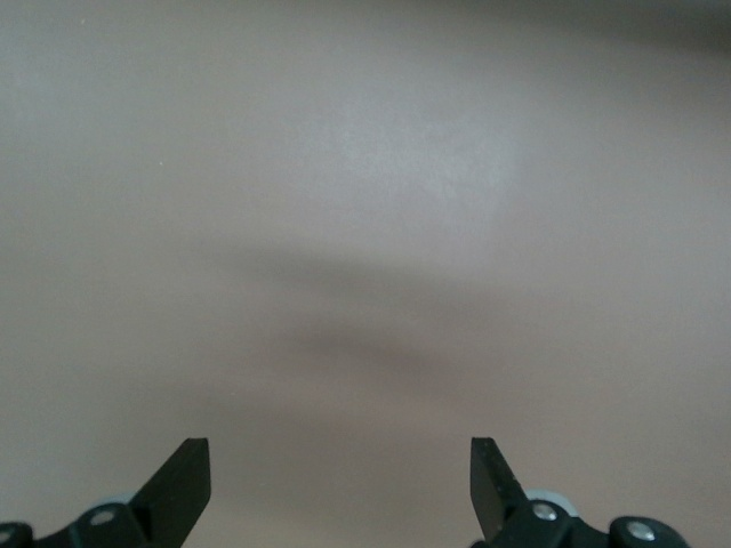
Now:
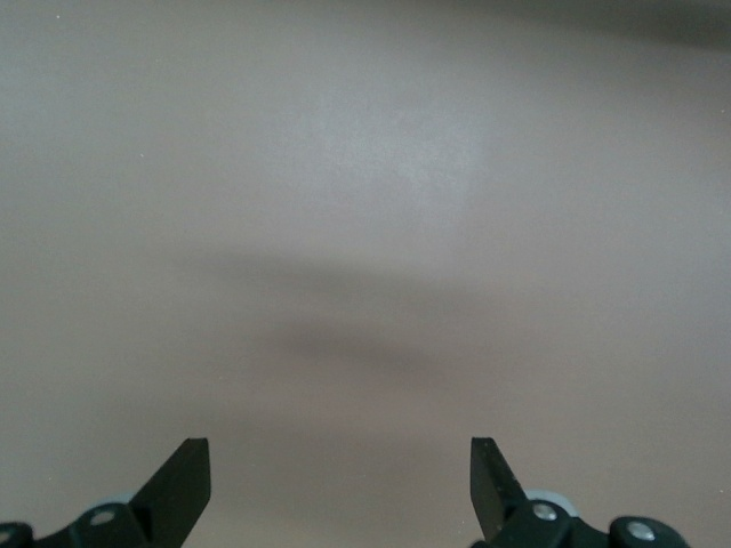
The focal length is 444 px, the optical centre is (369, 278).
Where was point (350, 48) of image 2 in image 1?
[378, 57]
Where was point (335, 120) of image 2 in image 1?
[360, 131]
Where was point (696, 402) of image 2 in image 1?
out of view
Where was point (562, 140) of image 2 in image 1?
[601, 158]
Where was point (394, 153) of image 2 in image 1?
[421, 167]
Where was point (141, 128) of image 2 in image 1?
[161, 135]
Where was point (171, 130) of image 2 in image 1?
[192, 138]
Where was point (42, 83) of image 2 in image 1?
[65, 88]
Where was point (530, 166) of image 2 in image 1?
[565, 184]
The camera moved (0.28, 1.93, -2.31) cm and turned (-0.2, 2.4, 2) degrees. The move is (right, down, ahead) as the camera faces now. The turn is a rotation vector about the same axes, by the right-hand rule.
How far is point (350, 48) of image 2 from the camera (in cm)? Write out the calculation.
Match in image 1: (378, 57)
Lens distortion: small
Corrected for the turn = (378, 57) rotated by (0.2, -2.4, -2) degrees = (352, 55)
Parallax in y = 55 − 48 = 7 px, too small to triangulate
Depth ≈ 49.9 cm
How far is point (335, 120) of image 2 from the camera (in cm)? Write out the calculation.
Match in image 1: (360, 131)
Lens distortion: small
Corrected for the turn = (360, 131) rotated by (0.2, -2.4, -2) degrees = (336, 130)
Parallax in y = 130 − 120 = 10 px
Pixels from centre = 130 − 278 = -148 px
Depth = (focal length × move down − pixels from centre × move ahead) / parallax = (444 × 1.93 − (-148) × (-2.31)) / 10 = (856.92 − 341.88) / 10 = 515.04 / 10 = 51.5 cm
